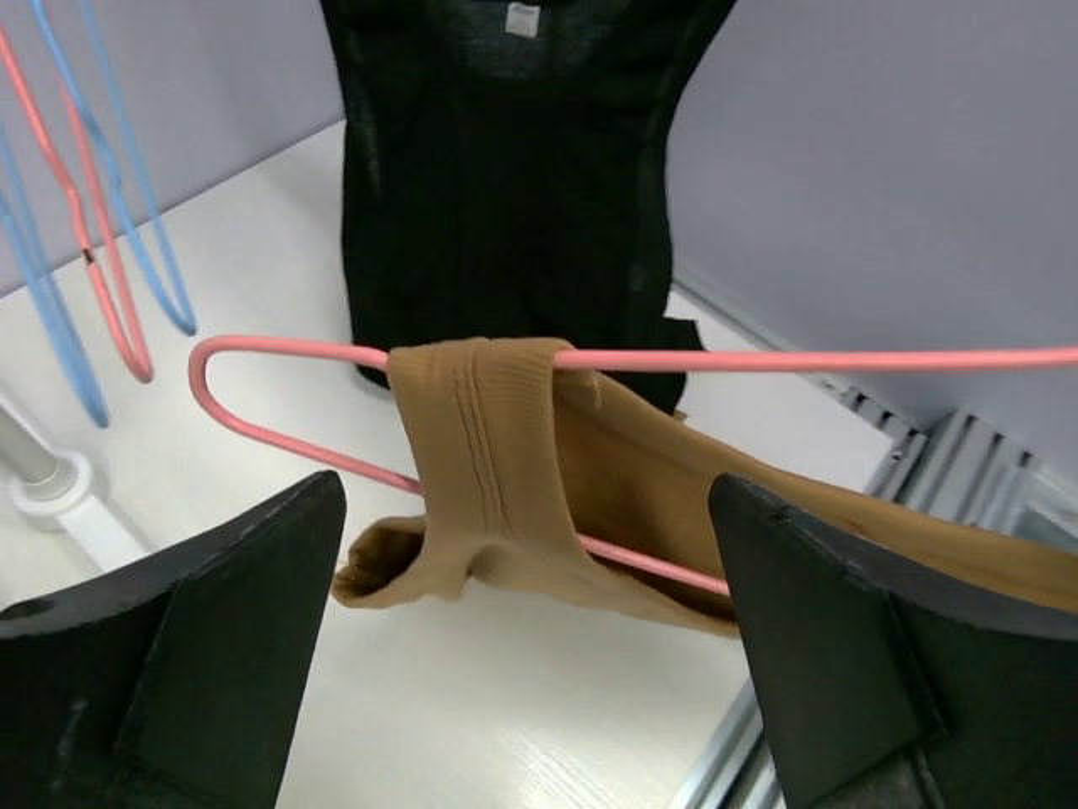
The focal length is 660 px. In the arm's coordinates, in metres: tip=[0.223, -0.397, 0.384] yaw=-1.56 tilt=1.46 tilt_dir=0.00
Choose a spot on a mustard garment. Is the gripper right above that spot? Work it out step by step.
Mustard garment: pixel (517, 509)
Going straight down, the gripper lands at: (466, 735)
Gap right in the picture ≈ -0.001 m
Gap up in the picture ≈ 0.008 m
Picture right, in the arm's axes = (cos(yaw), sin(yaw)) = (cos(-1.56), sin(-1.56)) = (0.011, -1.000)
Picture up, in the arm's axes = (-sin(yaw), cos(yaw)) = (1.000, 0.011)
Move = gap right × picture right + gap up × picture up = -0.001 × (0.011, -1.000) + 0.008 × (1.000, 0.011) = (0.008, 0.001) m
New position = tip + move = (0.223, -0.397) + (0.008, 0.001) = (0.231, -0.396) m
Length of the move = √(0.008² + 0.001²) = 0.008 m
Lined up (within 0.02 m)? 0.008 < 0.02, so yes
